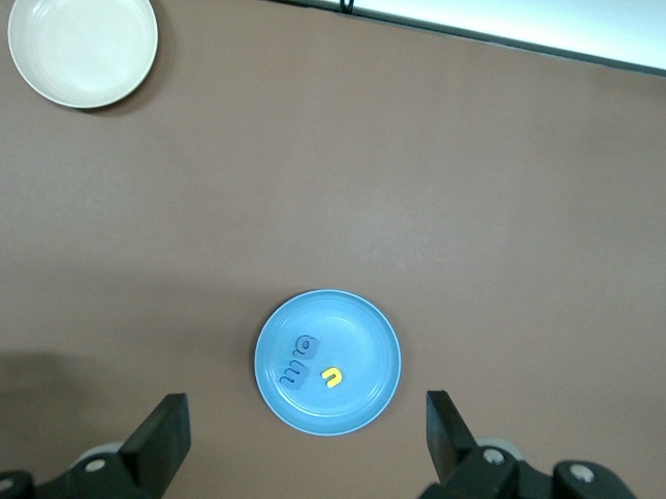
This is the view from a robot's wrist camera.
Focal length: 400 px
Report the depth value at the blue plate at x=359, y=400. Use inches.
Estimated at 21.8 inches.
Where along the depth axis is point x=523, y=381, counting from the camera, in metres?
I'd say 0.568 metres.
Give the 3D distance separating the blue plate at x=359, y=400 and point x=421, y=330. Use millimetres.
Estimated: 131 millimetres.
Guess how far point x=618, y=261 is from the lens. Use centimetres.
Maybe 57.4 centimetres.
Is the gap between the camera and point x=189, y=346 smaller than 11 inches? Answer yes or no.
no
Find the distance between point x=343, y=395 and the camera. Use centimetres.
Roughly 55.5 centimetres.
